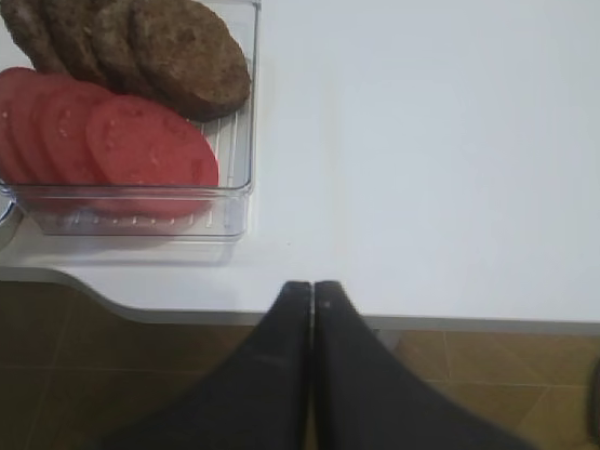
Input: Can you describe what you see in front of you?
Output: I see a white tabletop with a clear container at the upper left, holding red round slices in front of brown patties. The rest of the tabletop in view is mostly empty, and a brown tiled floor shows below its edge. A dark, blurry shape, probably part of my gripper, sticks up from the bottom of the view.
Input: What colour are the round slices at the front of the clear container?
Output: The round slices at the front are red.
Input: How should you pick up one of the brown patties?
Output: Grip it gently by its edges.
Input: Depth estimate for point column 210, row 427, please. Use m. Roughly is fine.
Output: 0.06 metres.
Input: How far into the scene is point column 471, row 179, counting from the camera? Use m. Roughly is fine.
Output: 0.36 metres.
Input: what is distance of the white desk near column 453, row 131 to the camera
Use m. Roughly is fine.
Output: 0.39 metres.
